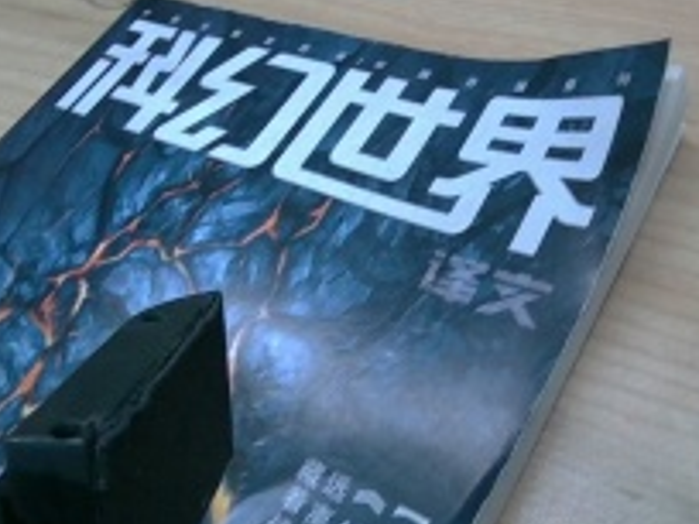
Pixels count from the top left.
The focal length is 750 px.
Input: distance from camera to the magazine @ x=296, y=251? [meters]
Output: 0.176
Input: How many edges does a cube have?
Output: A cube has 12 edges.
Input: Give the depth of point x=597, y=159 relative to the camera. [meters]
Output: 0.155
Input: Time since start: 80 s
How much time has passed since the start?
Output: 80 seconds have passed since the start.
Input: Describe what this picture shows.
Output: A magazine with a dark blue cover and large white Chinese characters lies on a light wooden surface, with a black blocky object in the lower left.
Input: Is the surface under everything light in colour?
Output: Yes, the surface is a light wood colour.
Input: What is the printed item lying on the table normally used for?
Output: It is normally used for reading.
